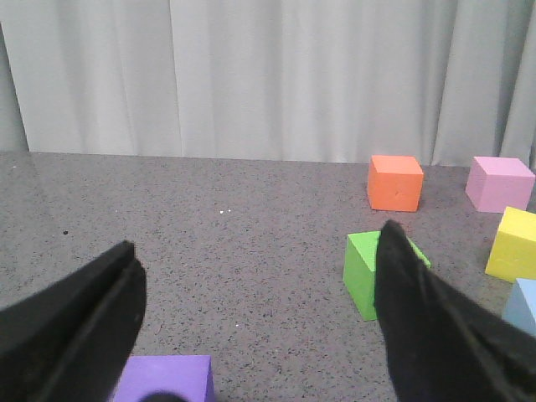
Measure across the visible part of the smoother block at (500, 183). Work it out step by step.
Actual size ≈ 7.8 cm
Edges: (499, 212), (501, 158)
Size in pixels = √((501 - 499)² + (212 - 158)²) = 54 px
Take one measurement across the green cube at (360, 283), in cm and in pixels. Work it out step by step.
Actual size ≈ 7.8 cm
Edges: (359, 311), (362, 233)
Size in pixels = √((362 - 359)² + (311 - 233)²) = 78 px
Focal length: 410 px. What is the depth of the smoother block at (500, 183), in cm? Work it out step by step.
Depth = focal length · actual size / size in pixels = 410 · 7.8 / 54 = 59.2 cm
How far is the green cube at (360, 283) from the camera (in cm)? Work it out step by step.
Depth = focal length · actual size / size in pixels = 410 · 7.8 / 78 = 41.0 cm
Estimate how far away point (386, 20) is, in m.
0.63
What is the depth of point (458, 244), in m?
0.51
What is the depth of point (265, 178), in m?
0.68
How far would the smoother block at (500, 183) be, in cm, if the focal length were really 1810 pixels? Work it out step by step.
Depth = focal length · actual size / size in pixels = 1810 · 7.8 / 54 = 261.4 cm
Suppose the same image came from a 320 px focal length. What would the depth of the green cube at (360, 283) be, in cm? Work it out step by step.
Depth = focal length · actual size / size in pixels = 320 · 7.8 / 78 = 32.0 cm
